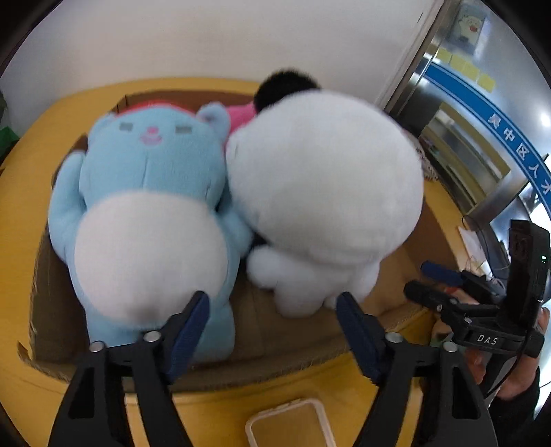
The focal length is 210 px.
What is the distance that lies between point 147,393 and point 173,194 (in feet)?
0.32

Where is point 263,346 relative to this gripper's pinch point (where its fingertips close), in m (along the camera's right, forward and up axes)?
(-0.009, 0.041, -0.065)

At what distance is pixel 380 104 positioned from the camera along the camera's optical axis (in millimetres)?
766

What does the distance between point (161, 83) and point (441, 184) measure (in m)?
1.08

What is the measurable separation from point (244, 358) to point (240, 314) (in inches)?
1.62

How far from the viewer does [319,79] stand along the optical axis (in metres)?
0.63

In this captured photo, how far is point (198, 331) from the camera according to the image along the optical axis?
8.7 cm

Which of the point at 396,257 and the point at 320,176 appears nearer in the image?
the point at 320,176

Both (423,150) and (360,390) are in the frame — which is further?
(423,150)

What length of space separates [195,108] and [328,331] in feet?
1.12

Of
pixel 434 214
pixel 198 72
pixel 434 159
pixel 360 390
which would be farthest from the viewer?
pixel 434 159

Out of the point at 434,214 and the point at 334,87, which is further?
the point at 334,87

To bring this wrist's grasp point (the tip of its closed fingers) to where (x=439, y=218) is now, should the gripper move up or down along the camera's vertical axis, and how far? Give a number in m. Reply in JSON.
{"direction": "up", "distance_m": 0.080}

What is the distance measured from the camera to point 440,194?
577mm

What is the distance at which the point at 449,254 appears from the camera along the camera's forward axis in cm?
24.1

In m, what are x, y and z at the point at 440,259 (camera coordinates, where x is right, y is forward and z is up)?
(0.265, 0.256, -0.040)

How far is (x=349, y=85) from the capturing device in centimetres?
66.8

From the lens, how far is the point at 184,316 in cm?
8.0

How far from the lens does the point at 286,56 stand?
0.52 meters

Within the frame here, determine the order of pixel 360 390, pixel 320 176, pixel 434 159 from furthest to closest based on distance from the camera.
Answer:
pixel 434 159, pixel 360 390, pixel 320 176

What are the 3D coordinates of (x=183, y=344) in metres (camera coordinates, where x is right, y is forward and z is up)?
(-0.035, 0.069, -0.043)

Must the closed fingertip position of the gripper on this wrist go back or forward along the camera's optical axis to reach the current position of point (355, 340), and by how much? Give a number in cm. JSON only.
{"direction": "back", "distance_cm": 5.0}

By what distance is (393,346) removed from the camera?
0.200 ft

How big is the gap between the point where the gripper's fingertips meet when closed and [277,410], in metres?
0.13

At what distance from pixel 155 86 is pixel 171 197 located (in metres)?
0.58

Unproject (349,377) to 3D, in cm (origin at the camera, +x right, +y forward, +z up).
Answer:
(8.4, 18.3, -15.9)

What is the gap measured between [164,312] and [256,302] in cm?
11.0
